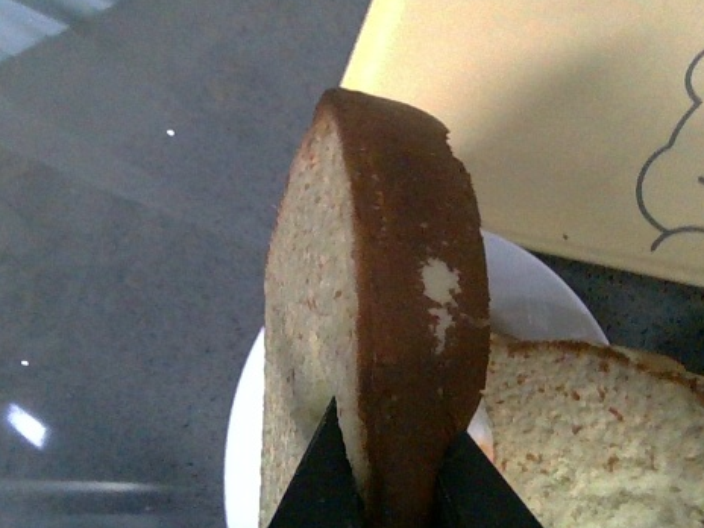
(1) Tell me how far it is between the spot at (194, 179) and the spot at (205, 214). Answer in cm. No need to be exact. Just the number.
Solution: 4
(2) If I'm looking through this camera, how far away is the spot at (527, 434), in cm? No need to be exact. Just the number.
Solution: 19
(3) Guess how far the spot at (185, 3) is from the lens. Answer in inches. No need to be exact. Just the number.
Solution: 22
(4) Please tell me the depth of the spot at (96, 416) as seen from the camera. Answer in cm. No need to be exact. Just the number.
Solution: 47
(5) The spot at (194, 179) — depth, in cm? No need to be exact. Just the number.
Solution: 47
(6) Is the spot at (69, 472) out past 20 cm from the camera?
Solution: yep
